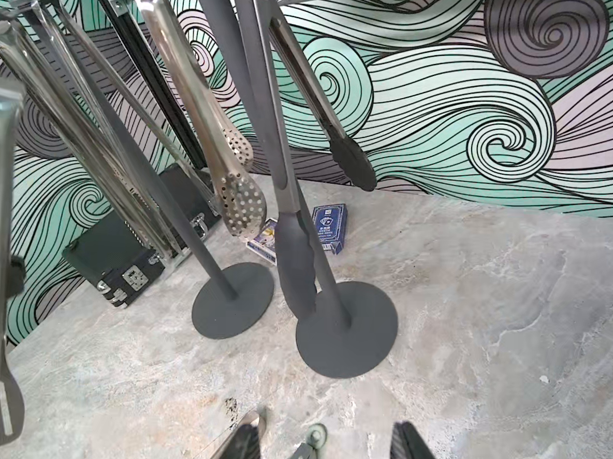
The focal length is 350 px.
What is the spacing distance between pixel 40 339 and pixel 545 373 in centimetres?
78.4

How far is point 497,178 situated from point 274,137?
17.06 inches

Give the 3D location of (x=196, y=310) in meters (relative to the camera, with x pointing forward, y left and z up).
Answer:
(0.572, 0.178, -0.125)

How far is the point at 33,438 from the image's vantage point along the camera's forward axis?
1.619ft

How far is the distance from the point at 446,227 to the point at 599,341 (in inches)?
9.46

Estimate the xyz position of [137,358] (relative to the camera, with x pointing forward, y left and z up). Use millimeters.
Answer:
(538, 258, -186)

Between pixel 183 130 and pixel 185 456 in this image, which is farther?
pixel 183 130

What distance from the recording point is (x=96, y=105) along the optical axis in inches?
13.28

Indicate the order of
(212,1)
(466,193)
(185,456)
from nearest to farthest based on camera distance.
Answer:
(212,1) → (185,456) → (466,193)

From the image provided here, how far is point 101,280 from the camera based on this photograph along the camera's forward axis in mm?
605

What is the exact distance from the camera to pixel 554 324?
1.321ft

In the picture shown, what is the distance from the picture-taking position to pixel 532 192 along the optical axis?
0.526 metres

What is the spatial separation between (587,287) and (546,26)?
298mm

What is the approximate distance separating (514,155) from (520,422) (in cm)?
34.4

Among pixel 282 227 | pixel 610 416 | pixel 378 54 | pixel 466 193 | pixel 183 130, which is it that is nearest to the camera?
pixel 282 227

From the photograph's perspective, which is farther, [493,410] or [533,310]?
[533,310]

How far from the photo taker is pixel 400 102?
0.560 meters

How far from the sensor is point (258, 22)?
0.225 m

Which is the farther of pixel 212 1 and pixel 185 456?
pixel 185 456

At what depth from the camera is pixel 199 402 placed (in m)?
0.457

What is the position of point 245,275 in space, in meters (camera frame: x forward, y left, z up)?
(0.598, 0.103, -0.075)

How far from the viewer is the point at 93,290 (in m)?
0.678

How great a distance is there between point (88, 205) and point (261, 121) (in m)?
0.671
